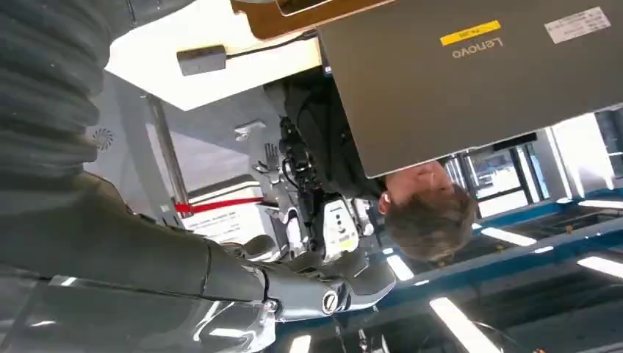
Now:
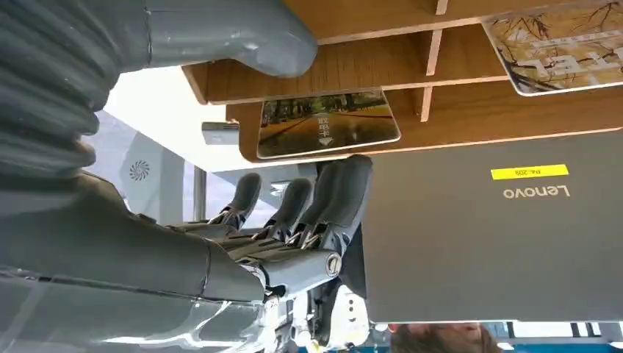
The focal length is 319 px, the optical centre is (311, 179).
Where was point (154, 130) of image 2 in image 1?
[131, 71]
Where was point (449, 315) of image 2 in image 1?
[425, 156]
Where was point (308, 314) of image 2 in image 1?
[303, 238]
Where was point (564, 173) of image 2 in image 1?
[497, 28]
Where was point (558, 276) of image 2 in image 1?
[500, 107]
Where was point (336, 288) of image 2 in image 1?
[322, 208]
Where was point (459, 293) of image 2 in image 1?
[430, 139]
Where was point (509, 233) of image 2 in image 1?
[461, 85]
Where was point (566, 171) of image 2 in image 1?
[498, 26]
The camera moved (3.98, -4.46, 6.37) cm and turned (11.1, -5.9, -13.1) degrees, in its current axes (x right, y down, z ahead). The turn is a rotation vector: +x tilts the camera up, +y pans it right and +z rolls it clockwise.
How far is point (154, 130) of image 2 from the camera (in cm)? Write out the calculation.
Same point in image 1: (131, 71)
Lens distortion: small
With the camera's turn undone = (131, 71) rotated by (-11.1, 5.9, 13.1) degrees = (199, 109)
Disparity in x = 199 − 154 = 45 px
Pixels from centre = 199 − 311 = -112 px
Depth = (focal length × move right − pixels from centre × move ahead) / disparity = (319 × 3.98 − (-112) × 6.37) / 45 = (1269.62 − (-713.44)) / 45 = 1983.06 / 45 = 44.1 cm
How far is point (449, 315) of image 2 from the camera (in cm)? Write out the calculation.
Same point in image 1: (425, 156)
Lens distortion: small
With the camera's turn undone = (425, 156) rotated by (-11.1, 5.9, 13.1) degrees = (460, 250)
Disparity in y = 250 − 315 = -65 px
Pixels from centre = 250 − 179 = 71 px
Depth = (focal length × move down − pixels from centre × move ahead) / disparity = (319 × (-4.46) − 71 × 6.37) / (-65) = (-1422.74 − 452.27) / (-65) = -1875.01 / (-65) = 28.8 cm
